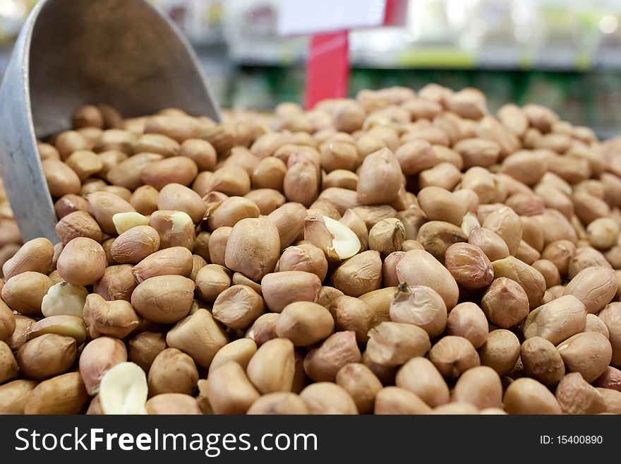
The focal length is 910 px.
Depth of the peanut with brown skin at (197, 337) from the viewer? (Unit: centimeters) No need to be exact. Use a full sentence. The range from the camera to the peanut with brown skin at (197, 337) is 21 centimeters.
